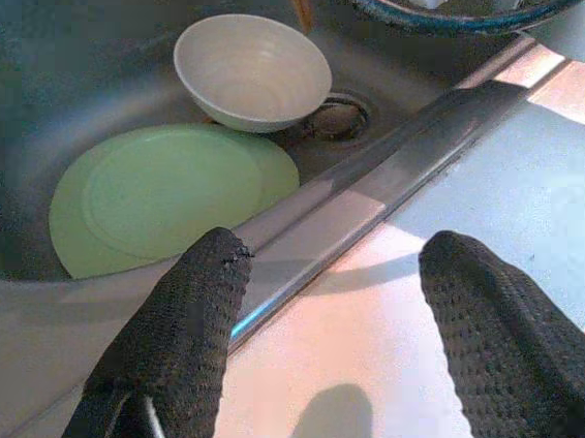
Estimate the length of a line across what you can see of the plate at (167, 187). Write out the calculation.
True size: about 21.6 cm
Edge pixels: (49, 231), (280, 147)
Apparent size = sqrt((280 - 49)^2 + (231 - 147)^2) = 246 px
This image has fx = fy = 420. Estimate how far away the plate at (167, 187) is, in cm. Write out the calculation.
Depth = focal length * true size / apparent size = 420 * 21.6 / 246 = 36.9 cm
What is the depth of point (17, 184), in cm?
35.9
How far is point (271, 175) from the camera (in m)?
0.387
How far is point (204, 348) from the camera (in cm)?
7.0
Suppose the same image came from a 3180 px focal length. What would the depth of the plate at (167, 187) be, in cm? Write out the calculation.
Depth = focal length * true size / apparent size = 3180 * 21.6 / 246 = 279.2 cm
